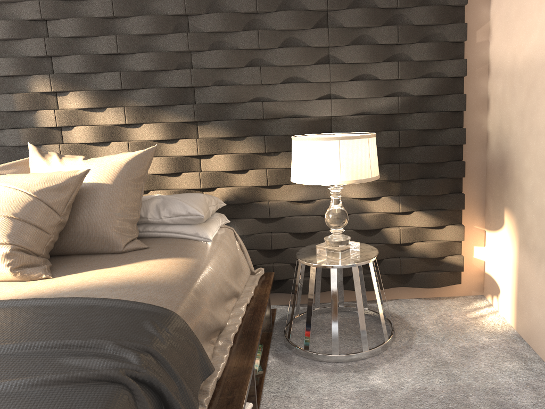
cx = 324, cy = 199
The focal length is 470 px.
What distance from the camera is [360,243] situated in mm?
2690

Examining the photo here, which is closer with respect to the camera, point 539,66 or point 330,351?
point 539,66

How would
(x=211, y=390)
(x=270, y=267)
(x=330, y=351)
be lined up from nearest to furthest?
1. (x=211, y=390)
2. (x=330, y=351)
3. (x=270, y=267)

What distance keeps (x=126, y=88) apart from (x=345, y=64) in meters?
1.27

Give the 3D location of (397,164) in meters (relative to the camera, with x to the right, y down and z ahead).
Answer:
(0.45, -0.21, 2.82)

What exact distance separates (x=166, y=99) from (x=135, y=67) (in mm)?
251

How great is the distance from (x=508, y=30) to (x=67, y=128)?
2558 millimetres

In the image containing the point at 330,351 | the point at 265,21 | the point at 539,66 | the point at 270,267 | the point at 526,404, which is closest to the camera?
the point at 526,404

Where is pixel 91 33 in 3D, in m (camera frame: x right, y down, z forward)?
(-1.31, -0.94, 2.64)

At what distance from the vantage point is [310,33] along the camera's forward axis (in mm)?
2689

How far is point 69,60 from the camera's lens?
2.67 meters

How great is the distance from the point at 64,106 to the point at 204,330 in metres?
1.77

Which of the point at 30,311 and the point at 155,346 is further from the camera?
the point at 30,311

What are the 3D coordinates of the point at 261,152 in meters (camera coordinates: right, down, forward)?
(-0.37, -0.28, 2.78)

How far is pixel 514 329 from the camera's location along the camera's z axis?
2.59 meters

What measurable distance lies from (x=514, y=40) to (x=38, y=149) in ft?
8.10

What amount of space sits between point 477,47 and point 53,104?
2.52m

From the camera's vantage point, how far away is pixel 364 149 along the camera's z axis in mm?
2255

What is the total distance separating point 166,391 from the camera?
1.22 m

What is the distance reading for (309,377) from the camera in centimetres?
219

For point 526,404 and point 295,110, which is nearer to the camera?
point 526,404

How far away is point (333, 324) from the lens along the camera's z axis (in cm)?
232

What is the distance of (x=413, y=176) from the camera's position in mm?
2850
